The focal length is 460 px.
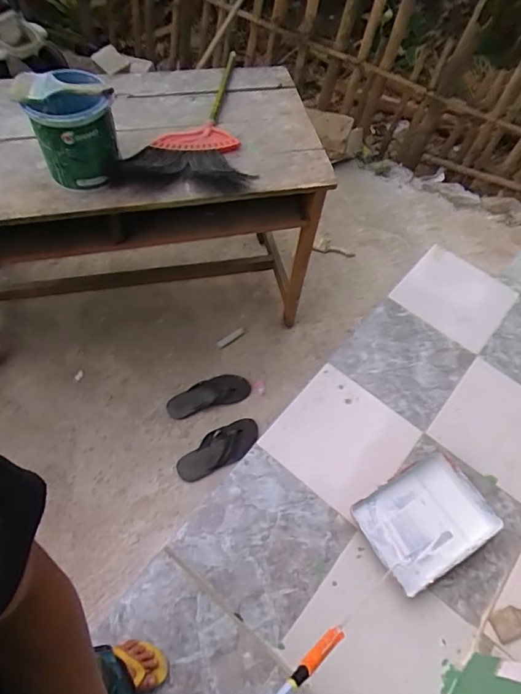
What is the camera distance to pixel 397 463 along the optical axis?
141.5cm

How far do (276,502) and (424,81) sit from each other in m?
2.242

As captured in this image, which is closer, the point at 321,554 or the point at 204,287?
the point at 321,554

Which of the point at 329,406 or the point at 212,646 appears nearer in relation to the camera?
the point at 212,646

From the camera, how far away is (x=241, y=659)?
44.56 inches

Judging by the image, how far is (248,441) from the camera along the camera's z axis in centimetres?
147.9

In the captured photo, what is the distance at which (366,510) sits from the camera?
4.371 ft

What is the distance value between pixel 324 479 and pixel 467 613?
0.515 metres

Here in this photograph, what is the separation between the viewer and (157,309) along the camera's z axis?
1.719m

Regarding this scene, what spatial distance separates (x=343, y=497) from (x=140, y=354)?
836 millimetres

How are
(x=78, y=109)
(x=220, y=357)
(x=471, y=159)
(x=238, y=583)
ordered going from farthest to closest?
(x=471, y=159) > (x=220, y=357) > (x=238, y=583) > (x=78, y=109)

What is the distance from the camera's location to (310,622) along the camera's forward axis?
1.225 m

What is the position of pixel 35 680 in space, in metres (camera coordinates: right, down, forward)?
(-0.208, 0.309, 0.423)

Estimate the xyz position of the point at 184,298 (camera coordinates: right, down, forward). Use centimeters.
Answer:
(-29.3, -18.7, 175.2)

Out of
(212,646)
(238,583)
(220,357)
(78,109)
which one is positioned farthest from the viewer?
(220,357)

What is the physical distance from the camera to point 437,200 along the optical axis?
6.958ft

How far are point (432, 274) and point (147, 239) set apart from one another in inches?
47.35

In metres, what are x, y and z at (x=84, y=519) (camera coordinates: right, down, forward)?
(-0.506, 0.497, 1.315)

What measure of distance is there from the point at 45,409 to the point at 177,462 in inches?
18.92

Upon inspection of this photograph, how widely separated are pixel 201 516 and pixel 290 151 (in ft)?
3.498

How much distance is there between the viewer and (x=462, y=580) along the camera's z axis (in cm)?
128.5

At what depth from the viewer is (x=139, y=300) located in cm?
170.6

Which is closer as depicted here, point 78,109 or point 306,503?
point 78,109
